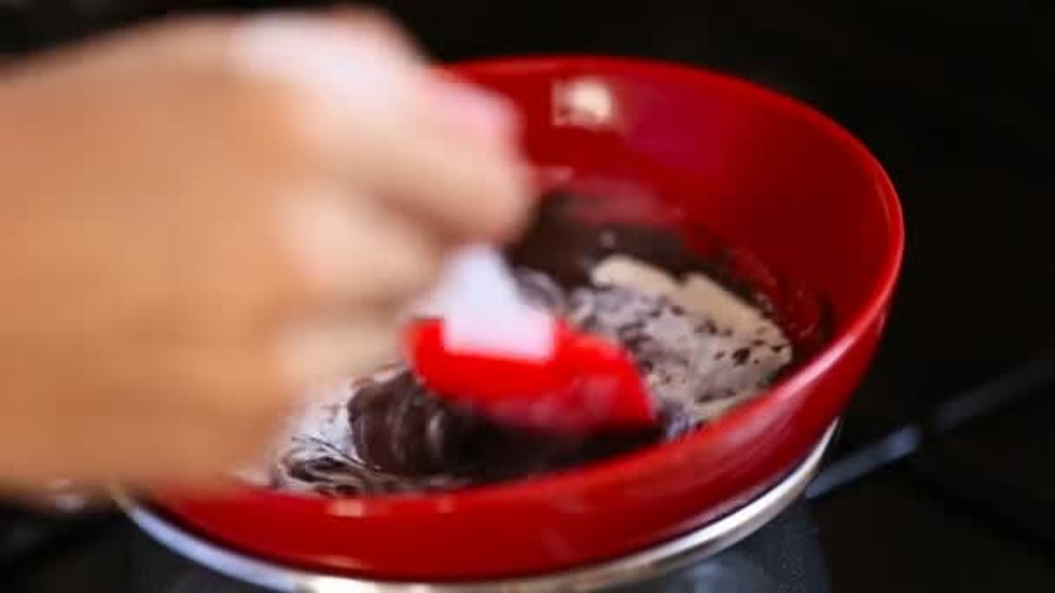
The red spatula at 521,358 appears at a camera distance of 54.7 centimetres.
